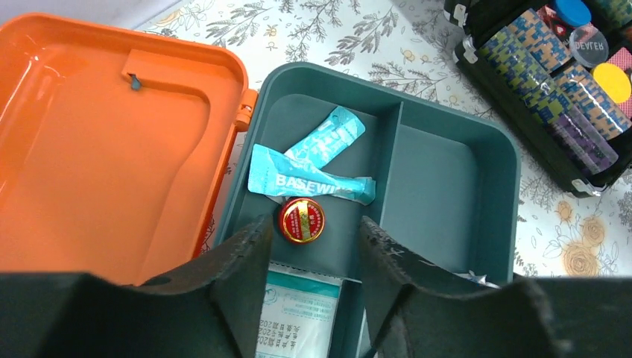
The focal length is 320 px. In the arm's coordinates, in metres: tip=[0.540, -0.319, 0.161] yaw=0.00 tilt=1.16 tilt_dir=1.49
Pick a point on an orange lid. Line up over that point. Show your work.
Orange lid: pixel (117, 142)
Going straight down, the gripper lands at: (305, 229)
Error right in the picture: about -0.115 m
Error up in the picture: about 0.056 m
Picture right, in the arm's axes = (cos(yaw), sin(yaw)) = (cos(0.00), sin(0.00)) = (1.000, 0.000)
Picture up, in the arm's axes = (-sin(yaw), cos(yaw)) = (0.000, 1.000)
Move = error right * picture right + error up * picture up = -0.115 * (1.000, 0.000) + 0.056 * (0.000, 1.000) = (-0.115, 0.056) m
Target = tip + move = (0.540, -0.319) + (-0.115, 0.056) = (0.425, -0.263) m
Length of the move = sqrt((-0.115)^2 + 0.056^2) = 0.128 m
Already lined up (within 0.02 m)? 0.128 >= 0.02, so no
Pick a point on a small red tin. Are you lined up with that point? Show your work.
Small red tin: pixel (301, 215)
Going straight down, the gripper lands at: (305, 229)
Error right in the picture: about -0.003 m
Error up in the picture: about 0.007 m
Picture right, in the arm's axes = (cos(yaw), sin(yaw)) = (cos(0.00), sin(0.00)) = (1.000, 0.000)
Picture up, in the arm's axes = (-sin(yaw), cos(yaw)) = (0.000, 1.000)
Move = error right * picture right + error up * picture up = -0.003 * (1.000, 0.000) + 0.007 * (0.000, 1.000) = (-0.003, 0.007) m
Target = tip + move = (0.540, -0.319) + (-0.003, 0.007) = (0.537, -0.312) m
Length of the move = sqrt((-0.003)^2 + 0.007^2) = 0.008 m
Lined up (within 0.02 m)? 0.008 < 0.02, so yes
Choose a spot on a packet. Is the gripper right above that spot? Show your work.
Packet: pixel (282, 177)
Going straight down, the gripper lands at: (305, 229)
Error right in the picture: about -0.014 m
Error up in the picture: about 0.027 m
Picture right, in the arm's axes = (cos(yaw), sin(yaw)) = (cos(0.00), sin(0.00)) = (1.000, 0.000)
Picture up, in the arm's axes = (-sin(yaw), cos(yaw)) = (0.000, 1.000)
Move = error right * picture right + error up * picture up = -0.014 * (1.000, 0.000) + 0.027 * (0.000, 1.000) = (-0.014, 0.027) m
Target = tip + move = (0.540, -0.319) + (-0.014, 0.027) = (0.526, -0.292) m
Length of the move = sqrt((-0.014)^2 + 0.027^2) = 0.030 m
Lined up (within 0.02 m)? 0.030 >= 0.02, so no
